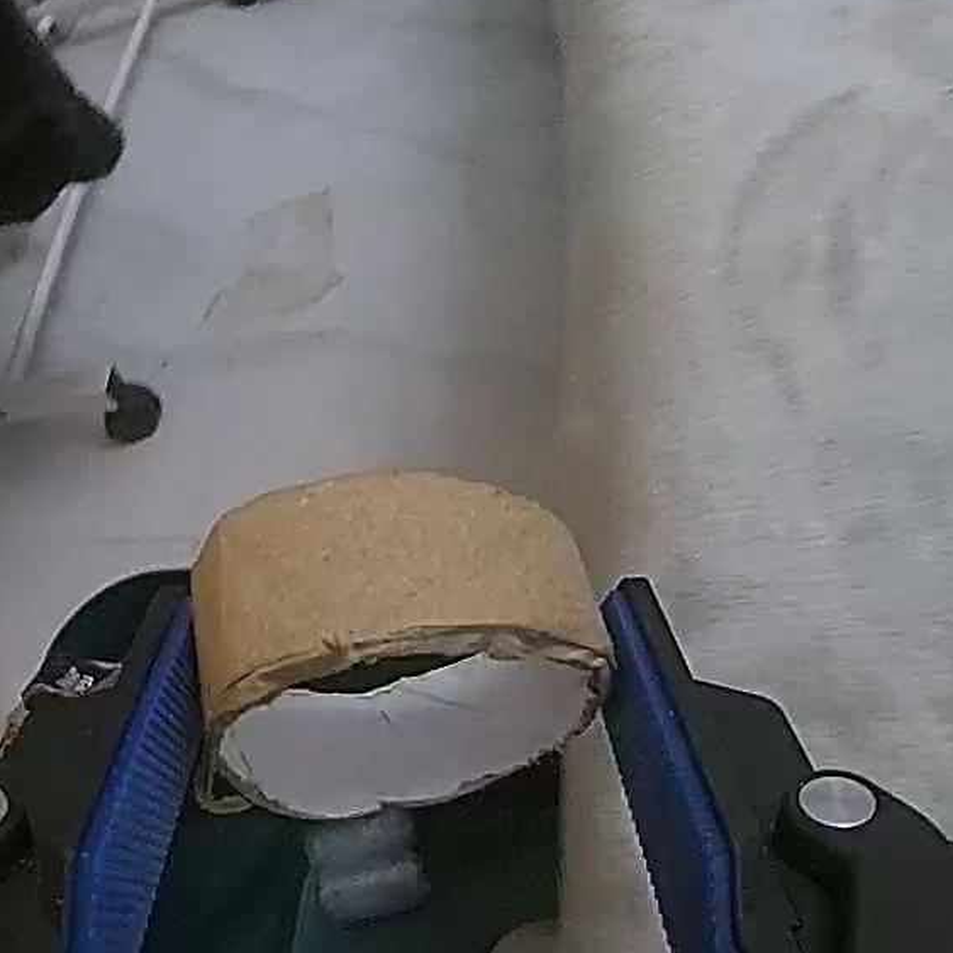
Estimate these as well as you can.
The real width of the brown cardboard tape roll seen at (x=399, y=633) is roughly 0.04 m.
